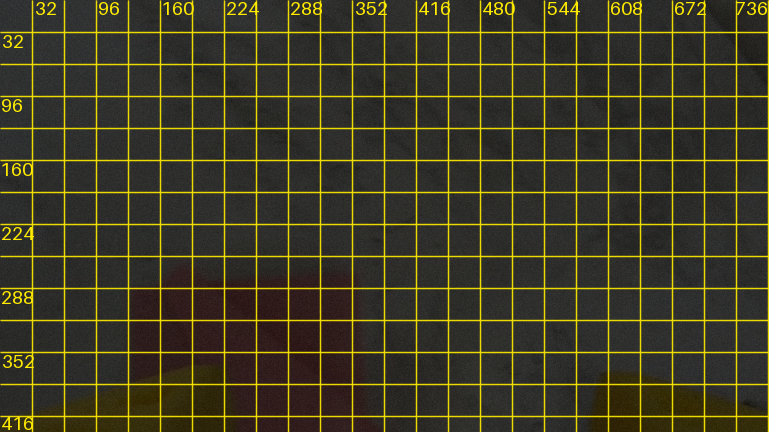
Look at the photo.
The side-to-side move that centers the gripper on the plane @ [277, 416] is 5.3 cm left.
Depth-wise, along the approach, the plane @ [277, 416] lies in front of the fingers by 9.6 cm.
